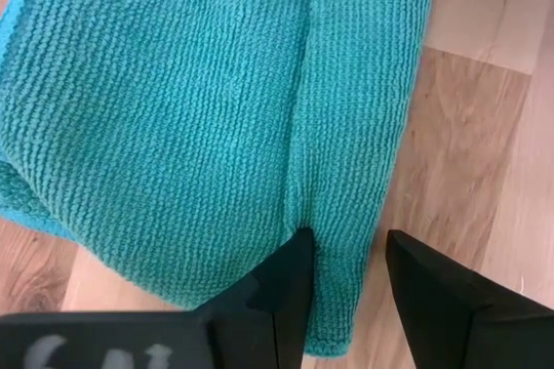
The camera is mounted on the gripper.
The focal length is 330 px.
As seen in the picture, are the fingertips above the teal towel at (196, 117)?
No
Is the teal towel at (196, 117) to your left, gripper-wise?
Yes
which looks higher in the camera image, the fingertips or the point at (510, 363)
The fingertips
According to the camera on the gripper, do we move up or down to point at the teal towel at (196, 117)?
Up
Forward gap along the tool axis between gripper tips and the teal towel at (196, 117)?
Approx. 8 millimetres
